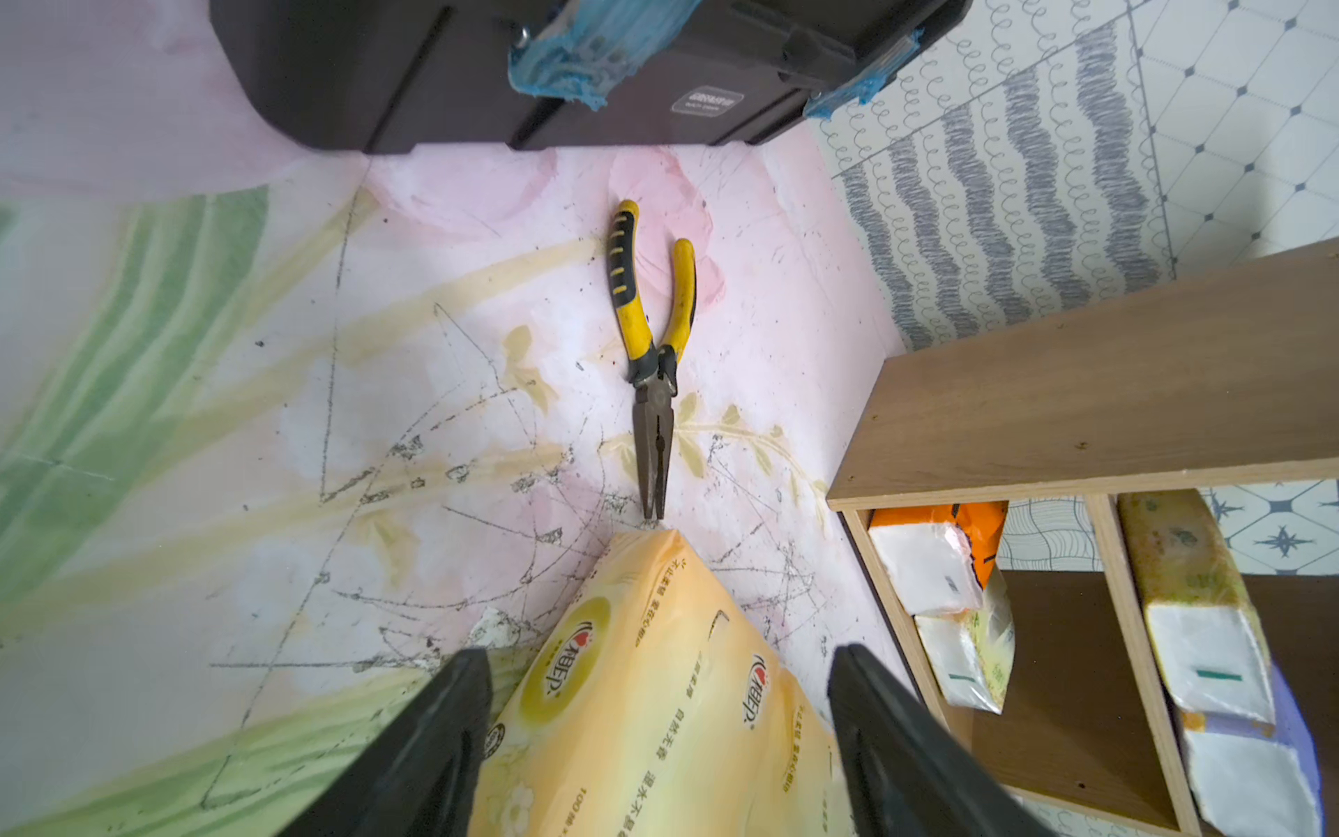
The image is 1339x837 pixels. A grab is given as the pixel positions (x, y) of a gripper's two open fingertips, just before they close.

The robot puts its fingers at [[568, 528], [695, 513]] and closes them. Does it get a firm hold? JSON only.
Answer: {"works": false, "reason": "slips"}

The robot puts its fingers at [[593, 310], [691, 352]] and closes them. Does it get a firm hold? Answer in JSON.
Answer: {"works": true}

